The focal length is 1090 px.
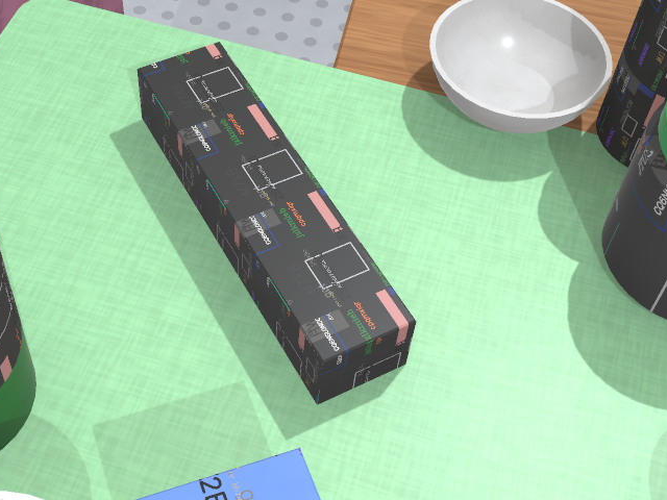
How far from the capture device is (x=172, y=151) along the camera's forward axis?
53.1 centimetres

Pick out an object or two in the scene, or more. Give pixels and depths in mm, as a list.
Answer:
- bowl [519, 63]: 600 mm
- box [275, 223]: 481 mm

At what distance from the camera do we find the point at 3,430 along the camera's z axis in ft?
1.44

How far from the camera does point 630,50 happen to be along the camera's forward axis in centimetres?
52.3

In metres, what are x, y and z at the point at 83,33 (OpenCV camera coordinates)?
(-0.138, -0.119, 0.597)

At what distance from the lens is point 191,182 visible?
1.709 feet

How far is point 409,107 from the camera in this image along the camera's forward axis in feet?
1.90

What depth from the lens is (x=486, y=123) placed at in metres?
0.55

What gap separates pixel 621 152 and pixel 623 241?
72 millimetres

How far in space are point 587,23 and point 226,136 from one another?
0.678 feet

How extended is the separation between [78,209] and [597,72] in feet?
0.90

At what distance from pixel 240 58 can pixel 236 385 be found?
0.20 m

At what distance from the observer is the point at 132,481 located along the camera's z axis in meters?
0.44

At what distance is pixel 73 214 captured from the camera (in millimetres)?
522

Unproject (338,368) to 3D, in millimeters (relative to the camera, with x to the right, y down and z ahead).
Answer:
(2, 49, 452)

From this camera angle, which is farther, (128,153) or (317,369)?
(128,153)

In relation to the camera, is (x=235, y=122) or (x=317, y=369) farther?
(x=235, y=122)

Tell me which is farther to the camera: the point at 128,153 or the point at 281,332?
the point at 128,153
